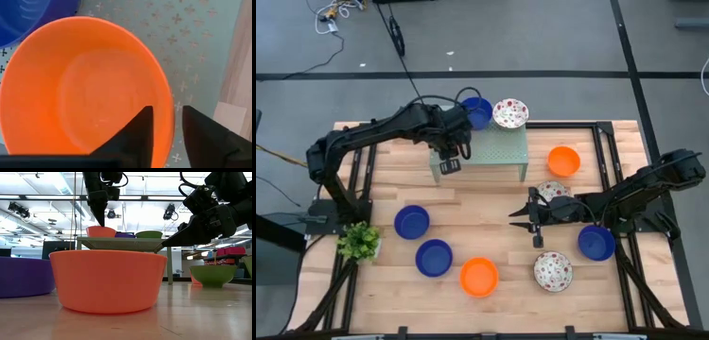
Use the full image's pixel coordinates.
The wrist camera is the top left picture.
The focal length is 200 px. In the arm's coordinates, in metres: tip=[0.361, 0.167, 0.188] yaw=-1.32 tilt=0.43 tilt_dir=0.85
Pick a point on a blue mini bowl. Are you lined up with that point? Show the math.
Blue mini bowl: at (19, 2)
Going straight down, the gripper lands at: (191, 95)
Gap right in the image: about -0.140 m
Gap up in the image: about 0.090 m
Image right, in the arm's axes = (cos(yaw), sin(yaw)) = (cos(-1.32), sin(-1.32)) = (0.248, -0.969)
Image up, in the arm's axes = (-sin(yaw), cos(yaw)) = (0.969, 0.248)
Move = gap right * image right + gap up * image up = -0.140 * (0.248, -0.969) + 0.090 * (0.969, 0.248) = (0.052, 0.158) m
Target = tip + move = (0.361, 0.167) + (0.052, 0.158) = (0.413, 0.325) m
Length of the move = sqrt(0.052^2 + 0.158^2) = 0.166 m
Lined up (within 0.02 m)? 0.166 >= 0.02, so no
